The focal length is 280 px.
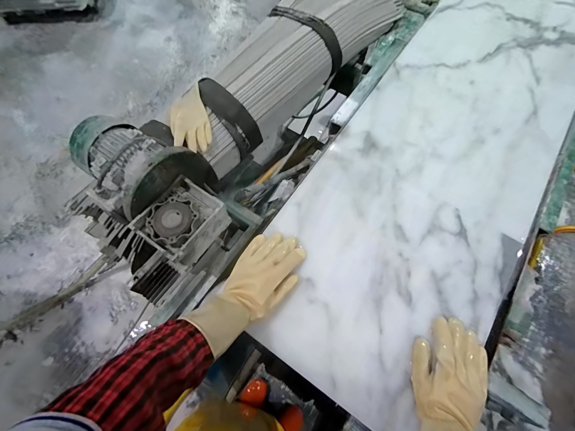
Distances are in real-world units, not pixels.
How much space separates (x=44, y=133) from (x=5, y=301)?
945 mm

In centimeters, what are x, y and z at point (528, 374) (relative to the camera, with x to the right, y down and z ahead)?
(97.7, 64.5, 112.9)

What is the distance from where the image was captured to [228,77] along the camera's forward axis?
83.7cm

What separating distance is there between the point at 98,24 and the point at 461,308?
264.7 cm

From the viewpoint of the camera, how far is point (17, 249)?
1.338 metres

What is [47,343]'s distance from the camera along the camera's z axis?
119.8 centimetres

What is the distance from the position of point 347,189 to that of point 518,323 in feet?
2.538

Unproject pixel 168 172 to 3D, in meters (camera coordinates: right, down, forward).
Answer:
(-0.235, -0.085, 0.551)

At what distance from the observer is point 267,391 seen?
3.684 feet

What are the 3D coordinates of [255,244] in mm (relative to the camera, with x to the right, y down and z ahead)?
(-65, 59, 559)

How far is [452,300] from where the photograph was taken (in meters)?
0.527

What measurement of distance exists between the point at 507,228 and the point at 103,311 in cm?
149.6

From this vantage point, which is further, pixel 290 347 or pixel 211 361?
pixel 290 347

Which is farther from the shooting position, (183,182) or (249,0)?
(249,0)

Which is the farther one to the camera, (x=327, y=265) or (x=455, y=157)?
(x=455, y=157)

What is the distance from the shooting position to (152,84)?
5.699 ft

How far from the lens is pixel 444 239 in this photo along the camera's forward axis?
57.4 centimetres

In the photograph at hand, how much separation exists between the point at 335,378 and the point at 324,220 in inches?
11.62

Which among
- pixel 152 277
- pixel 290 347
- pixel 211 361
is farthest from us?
pixel 152 277

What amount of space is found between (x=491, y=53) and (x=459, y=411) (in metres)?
0.894

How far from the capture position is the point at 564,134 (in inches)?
26.11

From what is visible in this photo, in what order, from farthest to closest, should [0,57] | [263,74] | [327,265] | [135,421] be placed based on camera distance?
[0,57], [263,74], [327,265], [135,421]

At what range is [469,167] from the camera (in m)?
0.634
